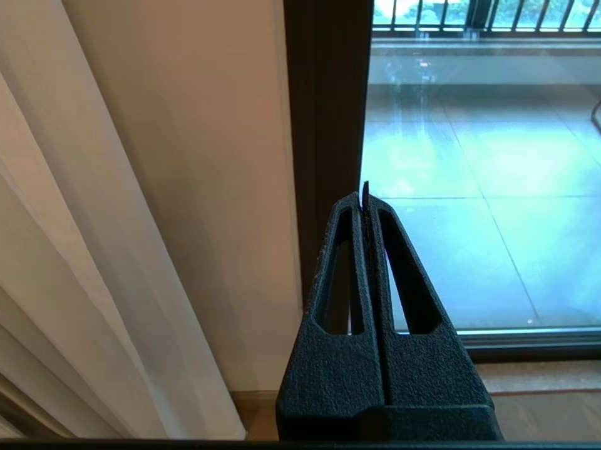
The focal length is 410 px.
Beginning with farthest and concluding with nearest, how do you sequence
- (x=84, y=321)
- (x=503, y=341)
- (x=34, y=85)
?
1. (x=503, y=341)
2. (x=84, y=321)
3. (x=34, y=85)

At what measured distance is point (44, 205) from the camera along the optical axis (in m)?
0.350

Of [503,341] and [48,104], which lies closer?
[48,104]

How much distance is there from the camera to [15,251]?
1.221 feet

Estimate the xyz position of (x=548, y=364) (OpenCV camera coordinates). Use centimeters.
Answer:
(67.6, 38.3, 106.1)

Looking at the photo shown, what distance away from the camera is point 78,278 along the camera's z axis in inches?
15.93

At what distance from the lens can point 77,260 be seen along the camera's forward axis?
392 mm

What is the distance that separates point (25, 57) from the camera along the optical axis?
0.299m

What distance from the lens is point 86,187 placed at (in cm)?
37.2

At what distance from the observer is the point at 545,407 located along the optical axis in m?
0.982

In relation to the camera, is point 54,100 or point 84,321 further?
point 84,321

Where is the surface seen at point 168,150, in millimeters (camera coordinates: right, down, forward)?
(-140, -79, 442)

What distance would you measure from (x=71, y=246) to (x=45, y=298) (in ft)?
0.236

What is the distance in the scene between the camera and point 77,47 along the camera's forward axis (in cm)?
31.0

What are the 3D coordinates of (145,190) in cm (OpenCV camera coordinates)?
(-17.8, -4.0, 48.2)

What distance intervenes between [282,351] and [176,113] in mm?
514

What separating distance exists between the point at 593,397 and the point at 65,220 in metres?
1.228

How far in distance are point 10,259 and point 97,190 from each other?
97 millimetres

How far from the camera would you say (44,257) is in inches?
15.05

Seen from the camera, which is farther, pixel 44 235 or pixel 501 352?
pixel 501 352

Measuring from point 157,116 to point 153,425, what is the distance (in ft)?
1.559

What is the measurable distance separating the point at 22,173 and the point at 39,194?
21 mm

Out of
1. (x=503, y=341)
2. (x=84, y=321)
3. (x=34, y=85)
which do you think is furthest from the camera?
(x=503, y=341)
